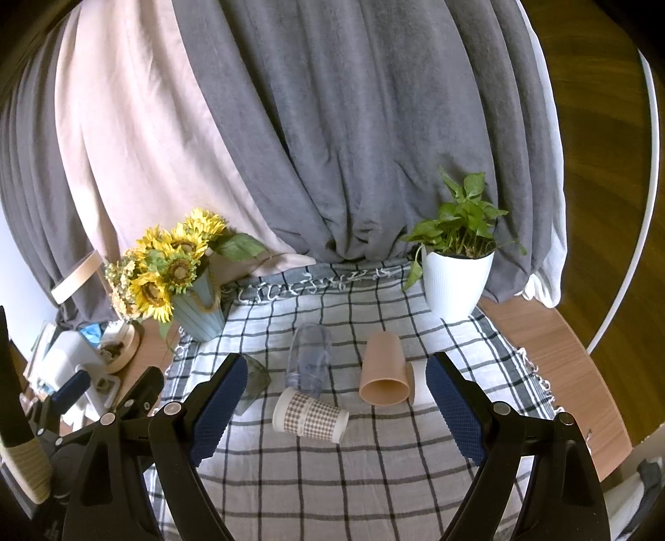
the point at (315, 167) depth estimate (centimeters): 47
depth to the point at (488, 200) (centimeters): 43
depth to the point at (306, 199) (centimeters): 50
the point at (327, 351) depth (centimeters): 47
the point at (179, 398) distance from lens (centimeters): 41
